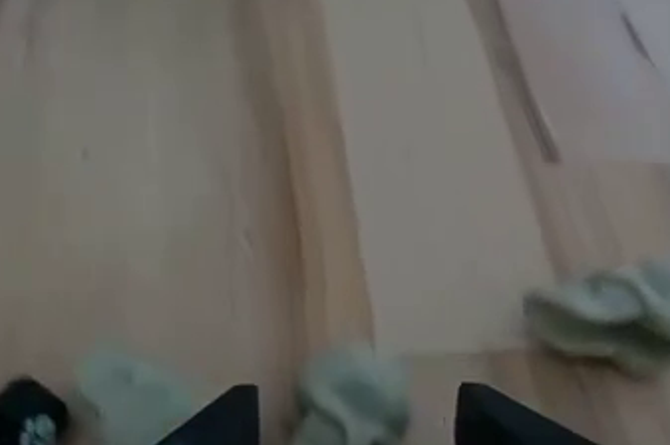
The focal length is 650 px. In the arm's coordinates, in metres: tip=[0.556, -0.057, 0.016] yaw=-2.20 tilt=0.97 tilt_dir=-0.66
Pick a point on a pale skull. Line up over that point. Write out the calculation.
Pale skull: at (340, 440)
Spot straight below the gripper: (348, 411)
Error right in the picture: about -0.002 m
Error up in the picture: about -0.006 m
Picture right, in the arm's axes = (cos(yaw), sin(yaw)) = (cos(-2.20), sin(-2.20)) = (-0.589, -0.808)
Picture up, in the arm's axes = (-sin(yaw), cos(yaw)) = (0.808, -0.589)
Move = error right * picture right + error up * picture up = -0.002 * (-0.589, -0.808) + (-0.006) * (0.808, -0.589) = (-0.004, 0.005) m
Goal = tip + move = (0.556, -0.057) + (-0.004, 0.005) = (0.552, -0.052) m
Distance to move = sqrt((-0.004)^2 + 0.005^2) = 0.006 m
Already lined up (within 0.02 m)? 0.006 < 0.02, so yes
